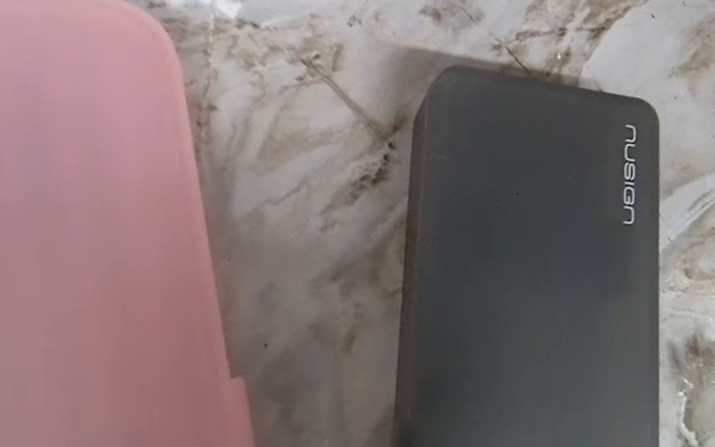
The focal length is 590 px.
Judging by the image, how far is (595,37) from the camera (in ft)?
0.645

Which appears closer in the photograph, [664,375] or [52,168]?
[52,168]

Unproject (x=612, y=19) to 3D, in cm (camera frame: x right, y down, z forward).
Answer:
(8.7, -6.5, 19.9)

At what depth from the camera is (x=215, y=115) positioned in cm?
17.2

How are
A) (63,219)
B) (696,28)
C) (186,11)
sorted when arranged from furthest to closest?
(696,28) > (186,11) > (63,219)

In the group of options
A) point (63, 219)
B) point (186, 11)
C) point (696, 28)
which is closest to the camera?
point (63, 219)

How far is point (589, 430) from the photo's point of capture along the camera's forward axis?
14.7cm

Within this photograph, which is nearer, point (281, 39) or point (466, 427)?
point (466, 427)

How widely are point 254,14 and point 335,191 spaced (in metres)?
0.054

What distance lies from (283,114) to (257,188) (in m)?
0.022

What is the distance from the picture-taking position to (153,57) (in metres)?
0.155

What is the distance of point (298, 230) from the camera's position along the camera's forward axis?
17.0 cm

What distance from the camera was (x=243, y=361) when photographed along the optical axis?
16.2 centimetres

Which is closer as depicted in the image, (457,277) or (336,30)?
(457,277)

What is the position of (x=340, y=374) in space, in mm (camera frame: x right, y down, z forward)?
(-4, 40, 165)

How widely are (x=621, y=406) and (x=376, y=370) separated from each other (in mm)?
66

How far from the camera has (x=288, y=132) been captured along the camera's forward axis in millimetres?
174

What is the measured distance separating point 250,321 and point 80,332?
1.65 inches

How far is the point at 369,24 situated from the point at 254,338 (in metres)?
0.094

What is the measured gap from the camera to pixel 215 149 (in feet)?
0.559

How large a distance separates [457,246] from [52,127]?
100 mm

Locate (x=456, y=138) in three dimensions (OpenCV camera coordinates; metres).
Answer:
(0.026, -0.020, 0.155)

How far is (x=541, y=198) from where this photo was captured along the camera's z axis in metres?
0.156
